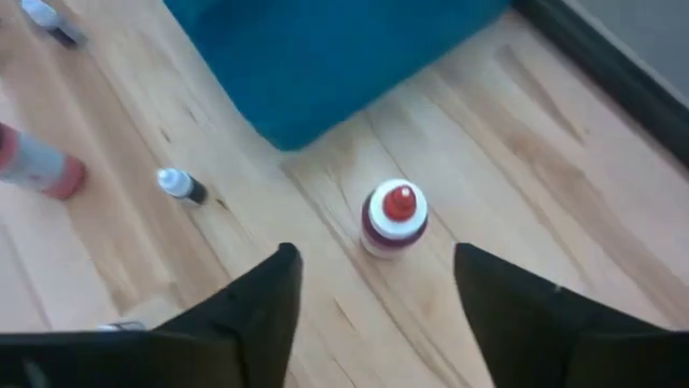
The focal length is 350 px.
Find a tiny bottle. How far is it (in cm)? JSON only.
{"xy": [178, 183], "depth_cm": 23.3}
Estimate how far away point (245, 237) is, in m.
0.260
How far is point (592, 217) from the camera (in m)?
0.257
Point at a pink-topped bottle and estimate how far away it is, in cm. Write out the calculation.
Location: (37, 167)
Endpoints: (27, 187), (45, 143)
Size in pixels = √((45 - 27)² + (187 - 143)²) = 48 px
Actual size ≈ 3.2 cm
Distance = focal length · actual size / size in pixels = 350 · 3.2 / 48 = 23.3 cm
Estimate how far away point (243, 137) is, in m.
0.282
